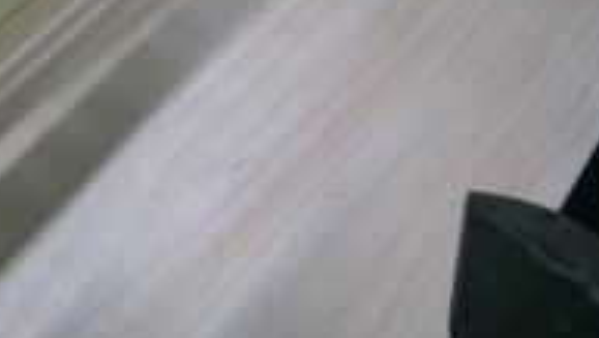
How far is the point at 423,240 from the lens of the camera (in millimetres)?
144

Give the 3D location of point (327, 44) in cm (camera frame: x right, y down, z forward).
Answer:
(0.6, -3.0, 16.7)

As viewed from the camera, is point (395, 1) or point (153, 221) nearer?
point (153, 221)

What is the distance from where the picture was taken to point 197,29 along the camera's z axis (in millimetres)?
162

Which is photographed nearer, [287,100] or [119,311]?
[119,311]

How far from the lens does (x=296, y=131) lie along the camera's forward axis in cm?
15.2

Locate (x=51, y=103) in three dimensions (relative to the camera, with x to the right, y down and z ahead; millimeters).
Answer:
(-55, -15, 142)

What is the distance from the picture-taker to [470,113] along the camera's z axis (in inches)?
6.47

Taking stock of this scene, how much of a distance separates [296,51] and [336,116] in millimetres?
20

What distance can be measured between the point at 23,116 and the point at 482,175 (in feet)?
0.330

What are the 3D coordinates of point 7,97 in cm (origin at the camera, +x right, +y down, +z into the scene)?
(-6.4, -1.6, 14.0)

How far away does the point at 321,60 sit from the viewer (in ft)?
0.539

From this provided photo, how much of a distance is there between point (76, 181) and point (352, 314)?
0.061 m

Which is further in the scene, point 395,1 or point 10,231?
point 395,1

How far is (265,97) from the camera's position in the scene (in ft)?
0.509

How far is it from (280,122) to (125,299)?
53mm

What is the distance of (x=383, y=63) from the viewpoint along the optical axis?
16.7cm

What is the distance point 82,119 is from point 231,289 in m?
0.050

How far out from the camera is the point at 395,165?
0.500 feet

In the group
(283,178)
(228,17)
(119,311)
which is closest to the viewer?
(119,311)

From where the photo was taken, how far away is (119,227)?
13.1cm

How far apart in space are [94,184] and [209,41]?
0.155 ft

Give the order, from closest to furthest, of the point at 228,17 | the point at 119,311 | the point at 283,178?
the point at 119,311 → the point at 283,178 → the point at 228,17
